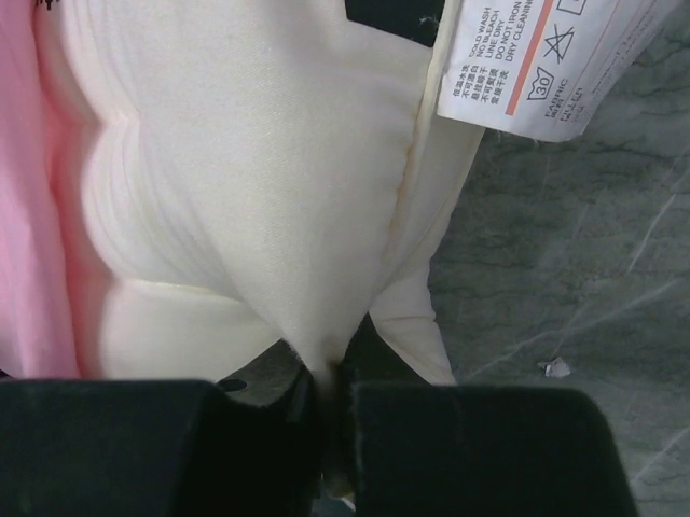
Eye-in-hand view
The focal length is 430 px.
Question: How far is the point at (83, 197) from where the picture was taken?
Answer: 17.4 cm

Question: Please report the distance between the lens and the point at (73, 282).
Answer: 18.8 cm

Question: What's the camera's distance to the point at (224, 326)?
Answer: 15.9 cm

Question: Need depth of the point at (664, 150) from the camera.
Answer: 14.6 cm

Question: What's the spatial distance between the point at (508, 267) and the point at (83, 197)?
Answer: 18.0 cm

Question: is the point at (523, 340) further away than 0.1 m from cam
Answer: yes

